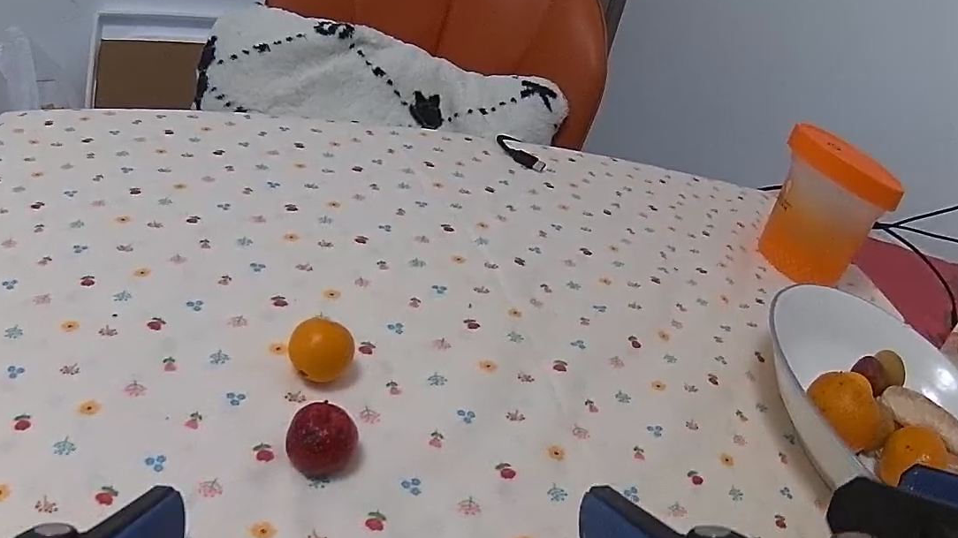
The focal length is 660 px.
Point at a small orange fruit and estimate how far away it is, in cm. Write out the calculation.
Pixel: (322, 348)
Opposite edges: (293, 330), (348, 370)
Span in pixels = √((348 - 293)² + (370 - 330)²) = 68 px
Physical span ≈ 2.6 cm
Distance from the camera = focal length · physical span / span in pixels = 660 · 2.6 / 68 = 25.2 cm
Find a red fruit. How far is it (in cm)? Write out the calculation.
Pixel: (322, 438)
Opposite edges: (322, 401), (322, 480)
Span in pixels = 480 - 401 = 79 px
Physical span ≈ 2.7 cm
Distance from the camera = focal length · physical span / span in pixels = 660 · 2.7 / 79 = 22.6 cm
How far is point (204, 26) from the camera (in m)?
1.48
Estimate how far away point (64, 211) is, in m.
0.32
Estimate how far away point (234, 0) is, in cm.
146.2
